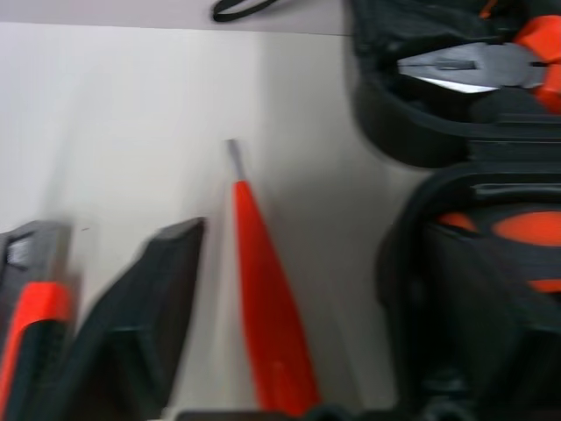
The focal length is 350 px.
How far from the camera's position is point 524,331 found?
0.06 metres

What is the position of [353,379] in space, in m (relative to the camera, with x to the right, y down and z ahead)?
(0.020, 0.046, 0.095)

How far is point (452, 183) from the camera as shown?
0.10 meters

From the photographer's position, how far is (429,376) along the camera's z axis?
8.3cm

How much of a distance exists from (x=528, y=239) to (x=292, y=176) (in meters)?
0.07

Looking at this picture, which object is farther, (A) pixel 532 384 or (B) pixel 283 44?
(B) pixel 283 44

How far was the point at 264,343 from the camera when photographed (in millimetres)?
96

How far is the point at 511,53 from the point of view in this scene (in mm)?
129

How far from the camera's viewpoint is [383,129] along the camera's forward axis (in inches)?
4.82

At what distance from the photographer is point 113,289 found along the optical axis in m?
0.07

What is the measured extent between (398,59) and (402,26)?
0.046ft

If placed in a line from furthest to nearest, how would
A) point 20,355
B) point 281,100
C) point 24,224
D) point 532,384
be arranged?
point 281,100 > point 24,224 > point 20,355 > point 532,384

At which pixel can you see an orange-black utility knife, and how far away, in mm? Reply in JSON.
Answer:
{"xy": [31, 333], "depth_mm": 92}

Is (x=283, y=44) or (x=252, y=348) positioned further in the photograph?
(x=283, y=44)

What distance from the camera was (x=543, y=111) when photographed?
113mm

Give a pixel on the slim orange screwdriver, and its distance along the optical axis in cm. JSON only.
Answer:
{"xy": [264, 298], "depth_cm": 10.1}

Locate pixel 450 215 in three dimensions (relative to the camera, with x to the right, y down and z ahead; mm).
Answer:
(50, 1, 100)

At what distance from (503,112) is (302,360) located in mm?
105

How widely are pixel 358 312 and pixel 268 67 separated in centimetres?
10.4
